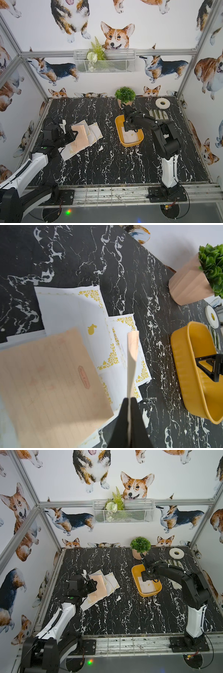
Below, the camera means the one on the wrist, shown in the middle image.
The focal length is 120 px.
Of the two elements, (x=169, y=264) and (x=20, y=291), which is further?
(x=169, y=264)

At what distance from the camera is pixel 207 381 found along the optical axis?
360 mm

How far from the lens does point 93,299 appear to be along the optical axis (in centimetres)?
23.0

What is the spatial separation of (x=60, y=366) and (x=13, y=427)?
0.073 meters

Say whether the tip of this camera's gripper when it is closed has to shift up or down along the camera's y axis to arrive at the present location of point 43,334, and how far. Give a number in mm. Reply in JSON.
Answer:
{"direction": "up", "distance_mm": 51}

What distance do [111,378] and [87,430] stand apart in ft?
0.243

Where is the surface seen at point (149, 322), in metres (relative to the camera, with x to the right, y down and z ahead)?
(0.101, -0.035, 0.322)

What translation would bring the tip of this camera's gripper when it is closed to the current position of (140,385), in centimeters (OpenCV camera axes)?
(4.6, 4.9, 16.2)

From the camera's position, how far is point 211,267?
287mm

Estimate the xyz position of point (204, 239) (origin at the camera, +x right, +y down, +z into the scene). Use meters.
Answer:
(0.319, -0.315, 0.378)

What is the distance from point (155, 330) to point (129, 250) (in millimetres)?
232

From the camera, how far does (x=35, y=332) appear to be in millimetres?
193

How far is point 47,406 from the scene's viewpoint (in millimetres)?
176

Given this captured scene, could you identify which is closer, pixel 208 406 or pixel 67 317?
pixel 67 317

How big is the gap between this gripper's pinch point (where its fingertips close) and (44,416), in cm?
13.1

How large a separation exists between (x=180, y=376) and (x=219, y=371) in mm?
90

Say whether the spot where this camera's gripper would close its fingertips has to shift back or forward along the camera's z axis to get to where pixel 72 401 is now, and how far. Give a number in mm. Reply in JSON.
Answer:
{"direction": "forward", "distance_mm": 92}

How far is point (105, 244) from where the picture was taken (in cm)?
31.2

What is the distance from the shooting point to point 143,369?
0.260 m

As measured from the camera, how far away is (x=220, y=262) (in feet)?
0.910

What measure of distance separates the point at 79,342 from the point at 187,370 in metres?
0.269

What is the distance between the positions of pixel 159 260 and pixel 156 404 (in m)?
0.481

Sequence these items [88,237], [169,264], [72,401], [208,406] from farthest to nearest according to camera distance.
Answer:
1. [169,264]
2. [208,406]
3. [88,237]
4. [72,401]

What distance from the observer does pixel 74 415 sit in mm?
185

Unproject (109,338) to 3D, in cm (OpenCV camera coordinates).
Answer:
(-0.1, 0.4, 22.9)

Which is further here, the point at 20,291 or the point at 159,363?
the point at 159,363

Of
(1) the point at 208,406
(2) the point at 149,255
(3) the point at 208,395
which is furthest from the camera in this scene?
(2) the point at 149,255
